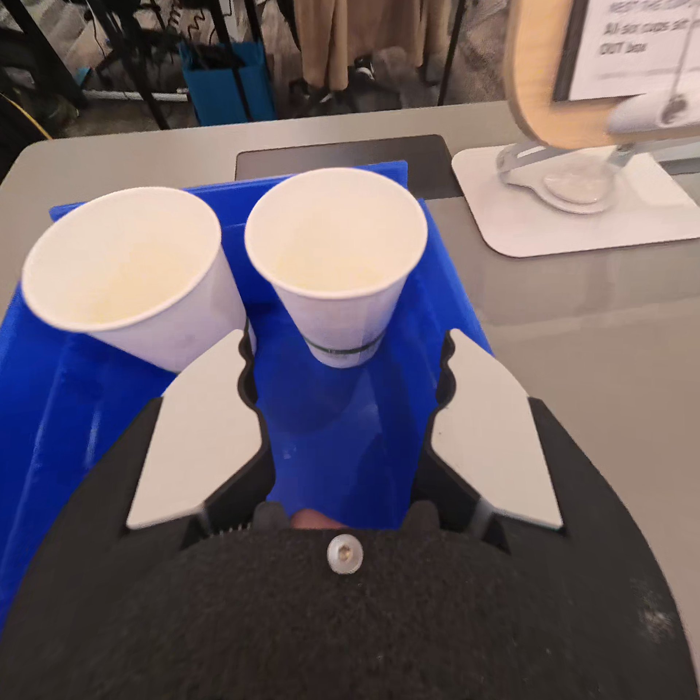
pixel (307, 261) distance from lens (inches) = 5.7
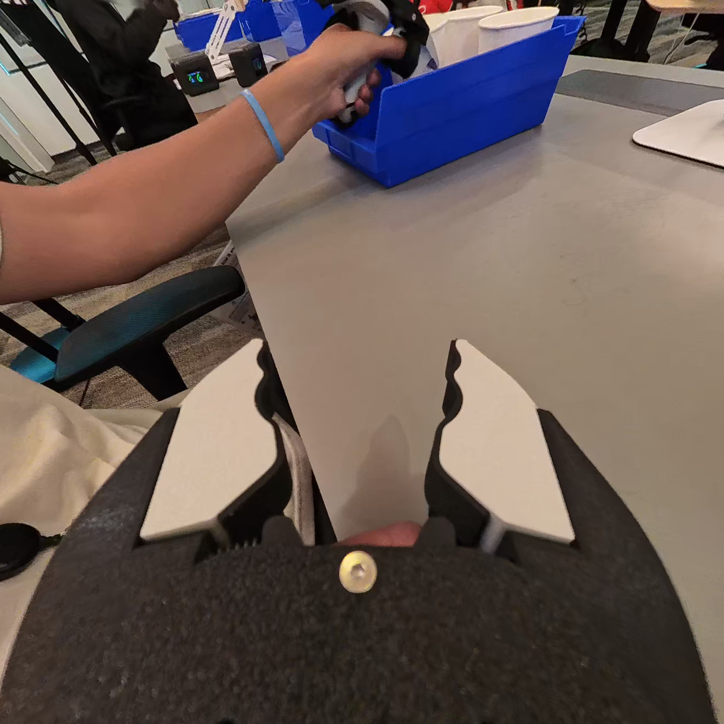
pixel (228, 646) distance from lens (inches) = 1.6
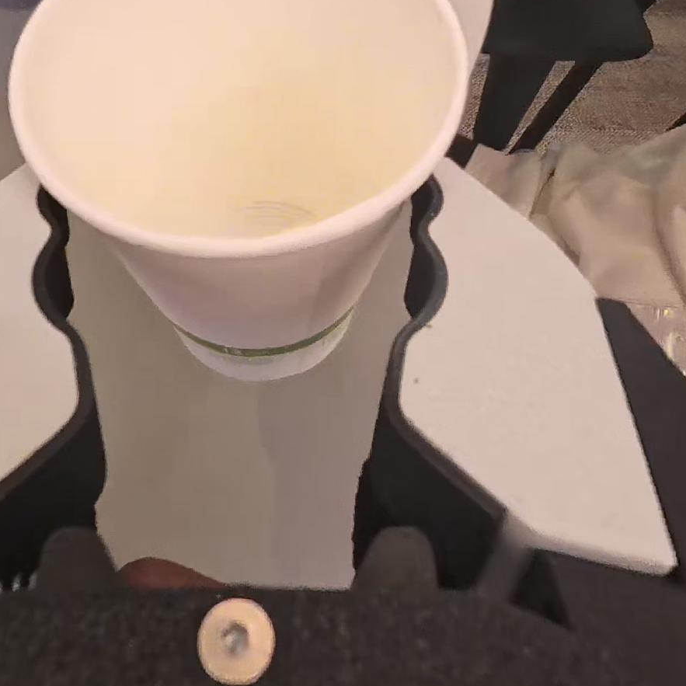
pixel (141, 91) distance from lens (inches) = 5.3
